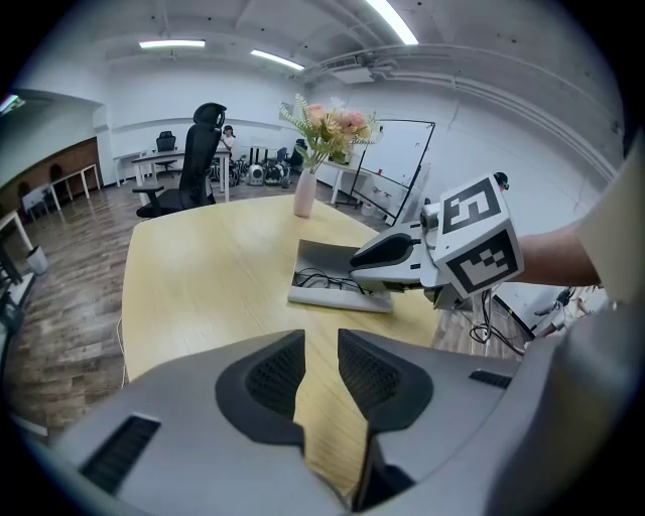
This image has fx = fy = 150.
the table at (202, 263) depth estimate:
23 cm
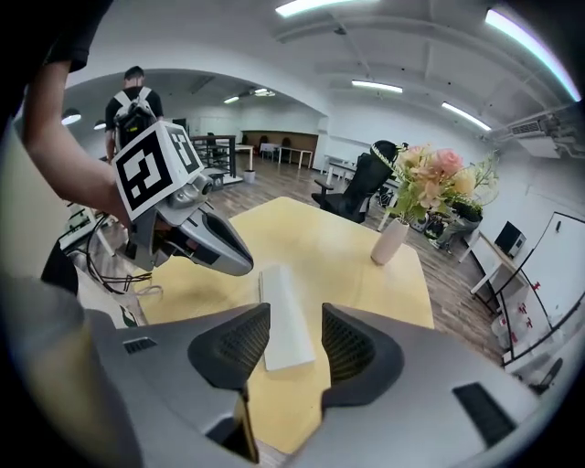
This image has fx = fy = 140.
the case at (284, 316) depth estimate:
19 cm
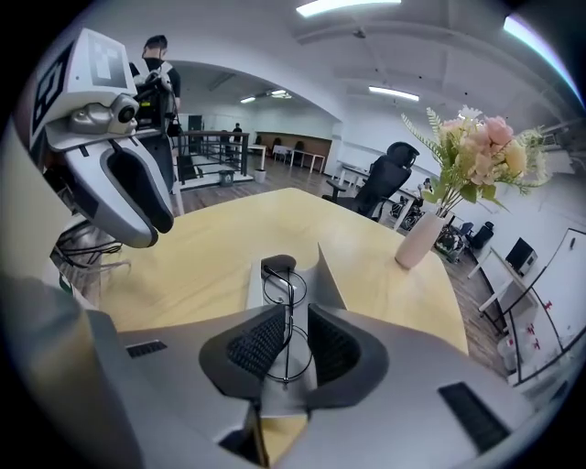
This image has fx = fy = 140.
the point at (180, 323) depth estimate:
11 cm
